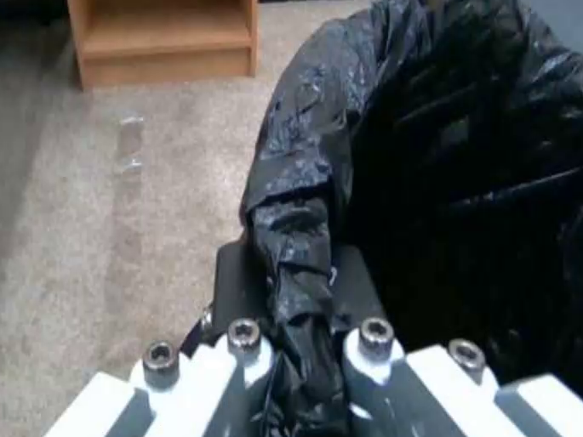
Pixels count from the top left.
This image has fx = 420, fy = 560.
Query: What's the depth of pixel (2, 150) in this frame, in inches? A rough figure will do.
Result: 28
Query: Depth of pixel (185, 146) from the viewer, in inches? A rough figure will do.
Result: 31
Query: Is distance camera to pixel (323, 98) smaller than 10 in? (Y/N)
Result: Y
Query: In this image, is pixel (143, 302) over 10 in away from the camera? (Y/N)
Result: Y
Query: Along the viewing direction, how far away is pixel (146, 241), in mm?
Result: 617
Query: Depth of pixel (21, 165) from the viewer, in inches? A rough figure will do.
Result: 27
